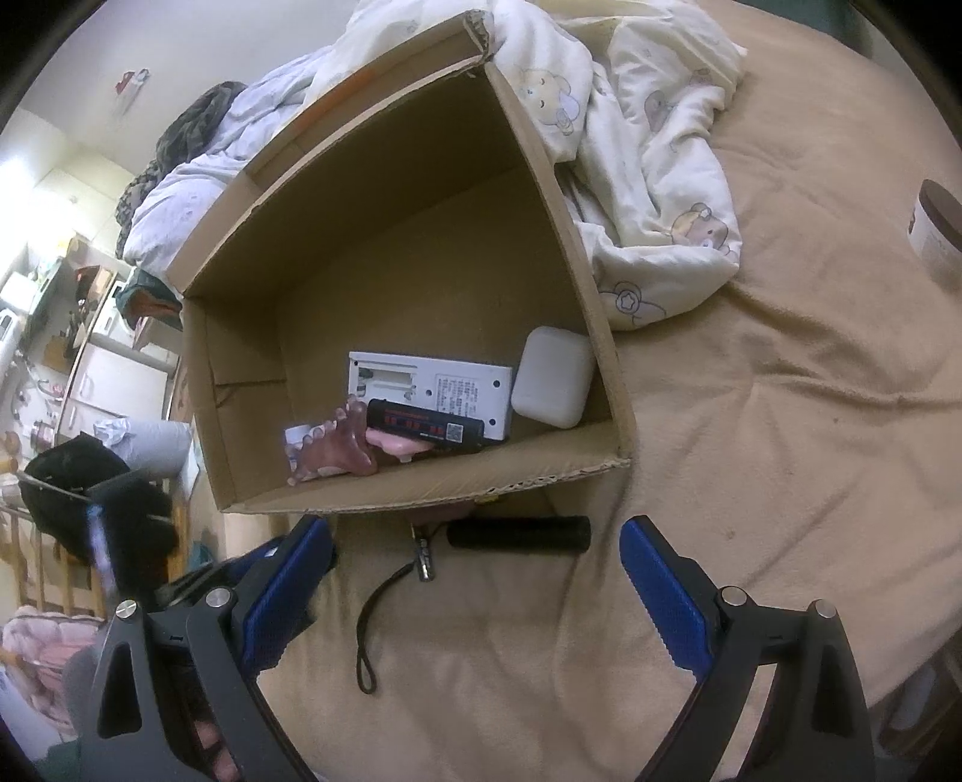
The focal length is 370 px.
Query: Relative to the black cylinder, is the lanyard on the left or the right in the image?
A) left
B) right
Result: A) left
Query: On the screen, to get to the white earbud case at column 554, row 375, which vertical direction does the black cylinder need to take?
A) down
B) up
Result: B) up
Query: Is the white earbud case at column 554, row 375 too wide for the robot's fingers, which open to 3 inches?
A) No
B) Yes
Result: A) No
